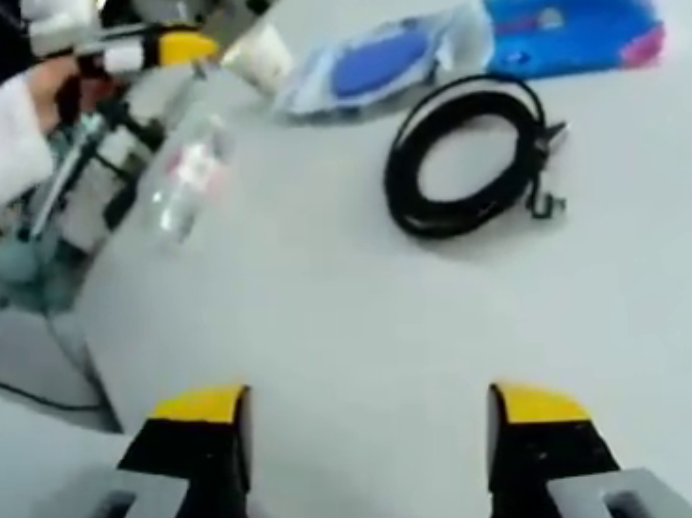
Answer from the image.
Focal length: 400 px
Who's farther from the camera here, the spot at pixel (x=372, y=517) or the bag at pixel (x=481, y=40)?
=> bag at pixel (x=481, y=40)
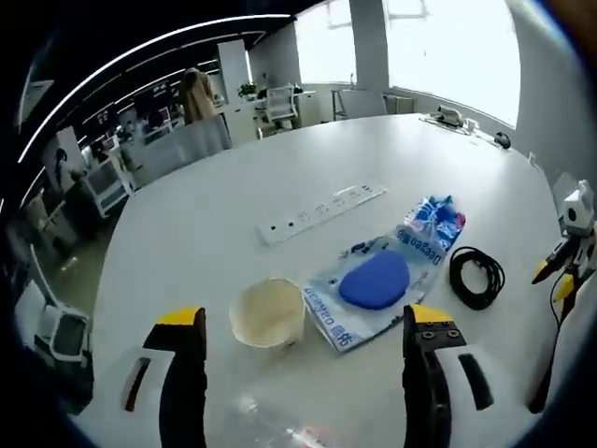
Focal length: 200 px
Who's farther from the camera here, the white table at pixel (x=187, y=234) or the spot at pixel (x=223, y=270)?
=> white table at pixel (x=187, y=234)
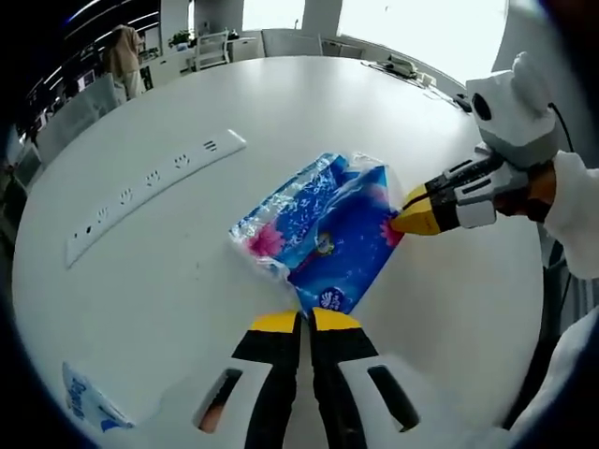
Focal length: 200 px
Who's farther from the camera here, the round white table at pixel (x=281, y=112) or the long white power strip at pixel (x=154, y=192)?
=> round white table
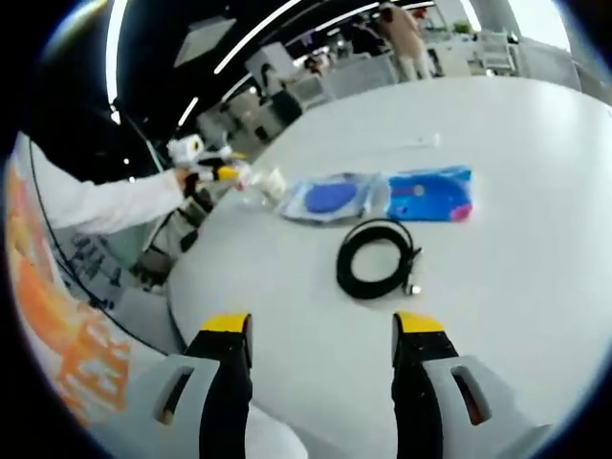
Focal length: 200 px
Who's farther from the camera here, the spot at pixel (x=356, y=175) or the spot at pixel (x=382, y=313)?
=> spot at pixel (x=356, y=175)
